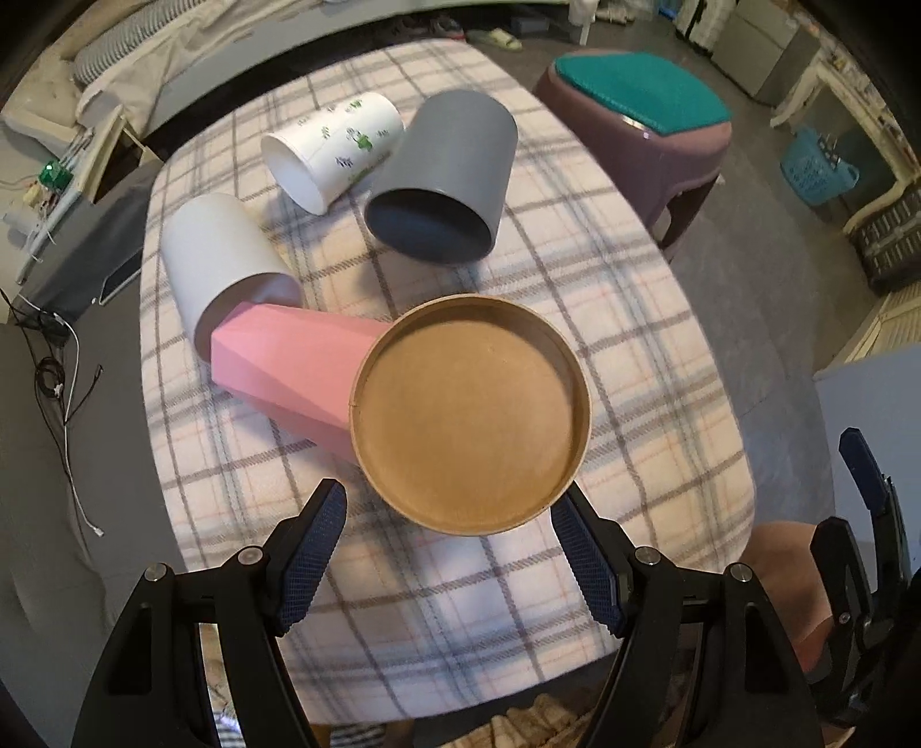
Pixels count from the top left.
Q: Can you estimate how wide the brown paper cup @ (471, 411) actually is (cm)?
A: Somewhere near 7.6cm.
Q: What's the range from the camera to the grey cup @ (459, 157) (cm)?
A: It's 14.5cm away.
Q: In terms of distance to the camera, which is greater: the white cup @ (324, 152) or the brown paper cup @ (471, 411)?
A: The white cup is more distant.
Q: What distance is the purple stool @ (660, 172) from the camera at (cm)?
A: I'd say 32.4cm.
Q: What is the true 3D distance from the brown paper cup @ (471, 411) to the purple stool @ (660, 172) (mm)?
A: approx 444mm
